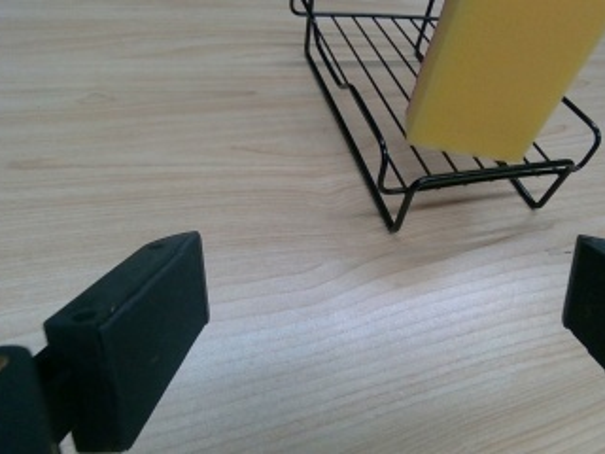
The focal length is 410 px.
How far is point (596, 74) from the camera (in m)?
0.415
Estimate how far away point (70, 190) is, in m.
0.216
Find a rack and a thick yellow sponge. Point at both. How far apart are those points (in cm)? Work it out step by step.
Rack: at (365, 46), depth ≈ 36.8 cm
Thick yellow sponge: at (513, 46), depth ≈ 18.7 cm
Offset across the image ≈ 9.8 cm
Depth offset = 36.8 - 18.7 = 18.1 cm
Total distance = sqrt(offset across the image^2 + depth offset^2) = sqrt(9.8^2 + 18.1^2) = 20.6 cm
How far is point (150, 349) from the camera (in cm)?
7.0
